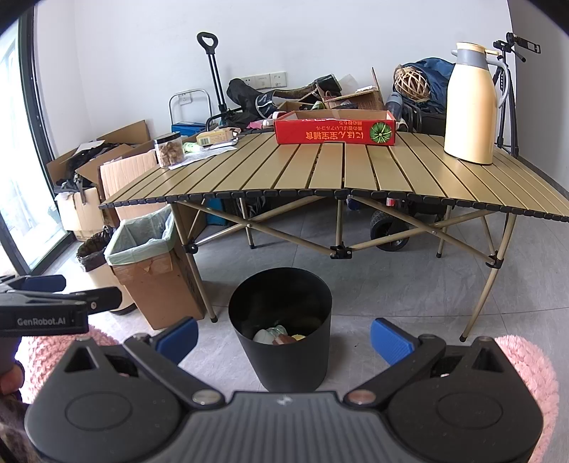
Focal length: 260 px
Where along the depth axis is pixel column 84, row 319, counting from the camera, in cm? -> 13.6 cm.
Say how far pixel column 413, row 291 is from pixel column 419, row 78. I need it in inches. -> 39.4 in.
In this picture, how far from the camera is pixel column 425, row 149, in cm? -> 60.3 cm.
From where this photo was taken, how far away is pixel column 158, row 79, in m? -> 1.283 m.
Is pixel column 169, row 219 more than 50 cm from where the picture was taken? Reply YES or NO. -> YES.
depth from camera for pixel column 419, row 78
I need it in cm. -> 94.1 cm.
